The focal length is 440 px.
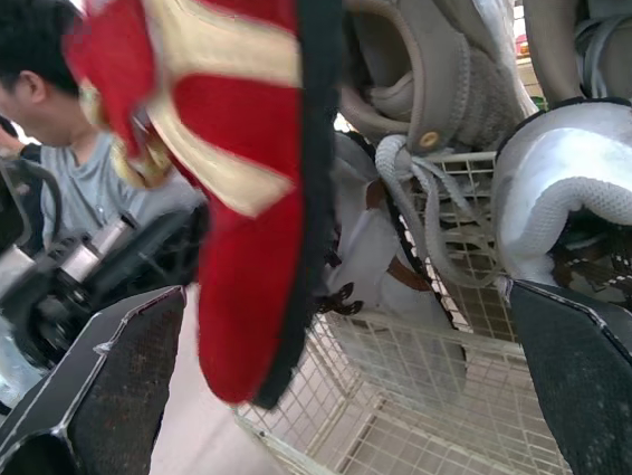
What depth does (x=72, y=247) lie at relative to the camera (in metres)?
0.164

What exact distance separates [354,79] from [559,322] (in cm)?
16.0

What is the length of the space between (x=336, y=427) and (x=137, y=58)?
1.016ft

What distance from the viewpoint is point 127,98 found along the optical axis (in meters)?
0.109

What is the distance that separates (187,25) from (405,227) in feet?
0.462

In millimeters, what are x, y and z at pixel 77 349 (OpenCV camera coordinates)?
(-38, 18, 67)

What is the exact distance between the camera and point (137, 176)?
13.1cm

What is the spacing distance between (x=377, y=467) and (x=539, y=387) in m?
0.250

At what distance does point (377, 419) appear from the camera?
0.325m

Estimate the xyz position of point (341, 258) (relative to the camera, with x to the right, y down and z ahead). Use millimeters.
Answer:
(11, 9, 192)

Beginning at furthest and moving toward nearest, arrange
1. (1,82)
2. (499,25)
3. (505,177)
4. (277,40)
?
(1,82)
(499,25)
(505,177)
(277,40)

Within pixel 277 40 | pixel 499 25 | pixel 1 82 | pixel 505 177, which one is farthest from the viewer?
pixel 1 82

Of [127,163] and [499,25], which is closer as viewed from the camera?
[127,163]

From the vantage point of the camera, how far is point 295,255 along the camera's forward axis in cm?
10.4

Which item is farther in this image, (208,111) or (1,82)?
(1,82)

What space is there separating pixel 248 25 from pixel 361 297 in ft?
0.458

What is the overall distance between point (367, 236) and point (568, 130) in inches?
3.73

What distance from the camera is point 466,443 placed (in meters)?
0.285

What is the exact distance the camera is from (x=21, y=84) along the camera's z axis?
2.767 ft

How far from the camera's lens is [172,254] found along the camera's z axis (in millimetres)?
154

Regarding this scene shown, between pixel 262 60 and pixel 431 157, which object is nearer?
pixel 262 60

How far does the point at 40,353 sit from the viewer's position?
0.510 feet

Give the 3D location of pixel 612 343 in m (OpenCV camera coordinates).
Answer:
(0.046, 0.016, 0.067)
